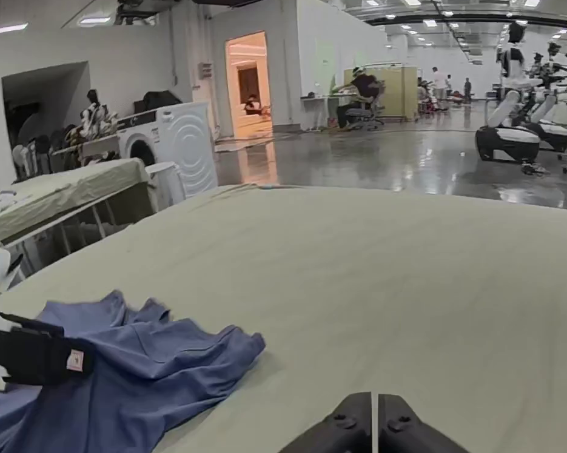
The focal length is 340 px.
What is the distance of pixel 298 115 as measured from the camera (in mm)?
7163

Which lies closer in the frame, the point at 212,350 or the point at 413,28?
the point at 212,350

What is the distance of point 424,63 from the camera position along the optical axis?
6.446 meters

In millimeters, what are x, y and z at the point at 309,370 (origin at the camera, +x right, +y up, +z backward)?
(23, -156, -352)

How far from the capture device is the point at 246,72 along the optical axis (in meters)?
7.612

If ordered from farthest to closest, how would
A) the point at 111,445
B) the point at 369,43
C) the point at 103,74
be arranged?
the point at 369,43 > the point at 103,74 > the point at 111,445

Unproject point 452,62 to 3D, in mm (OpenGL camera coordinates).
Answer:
(3304, 3527, -6091)

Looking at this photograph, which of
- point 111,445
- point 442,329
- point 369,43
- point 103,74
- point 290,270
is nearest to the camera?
point 111,445

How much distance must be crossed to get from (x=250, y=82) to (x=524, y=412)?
27.108 feet

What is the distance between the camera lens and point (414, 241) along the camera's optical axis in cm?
61.5

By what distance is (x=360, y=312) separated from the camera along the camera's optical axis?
43.5 centimetres

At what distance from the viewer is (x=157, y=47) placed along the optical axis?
699.1 centimetres

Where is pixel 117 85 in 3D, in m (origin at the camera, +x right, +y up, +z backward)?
(-3.529, 2.861, -6.405)

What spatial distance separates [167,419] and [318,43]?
26.152 ft

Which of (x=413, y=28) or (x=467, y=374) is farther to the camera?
(x=413, y=28)

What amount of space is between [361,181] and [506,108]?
1800 millimetres

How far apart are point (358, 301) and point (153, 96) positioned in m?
2.918

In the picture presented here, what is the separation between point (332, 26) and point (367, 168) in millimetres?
5546

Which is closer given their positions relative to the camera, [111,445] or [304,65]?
[111,445]

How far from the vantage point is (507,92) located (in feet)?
9.507

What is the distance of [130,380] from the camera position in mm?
338

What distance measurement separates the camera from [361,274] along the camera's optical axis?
528 millimetres

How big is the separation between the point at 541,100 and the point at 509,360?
487.4 cm
